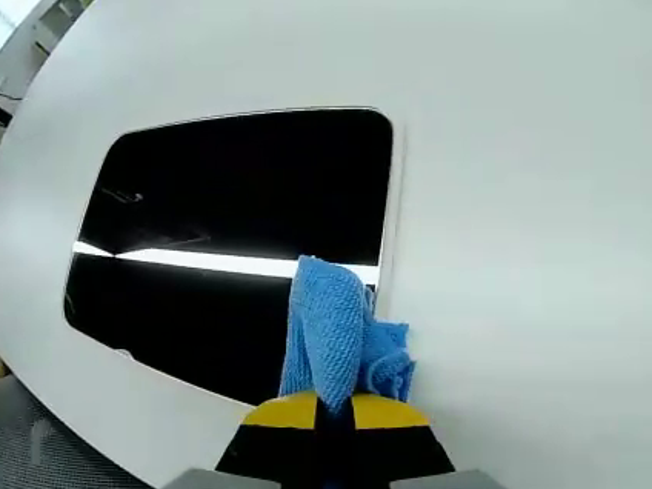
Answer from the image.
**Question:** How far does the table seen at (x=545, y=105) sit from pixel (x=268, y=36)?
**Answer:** 19 cm

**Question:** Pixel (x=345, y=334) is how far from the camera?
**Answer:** 10 cm

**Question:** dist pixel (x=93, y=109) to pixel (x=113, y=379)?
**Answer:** 26 cm

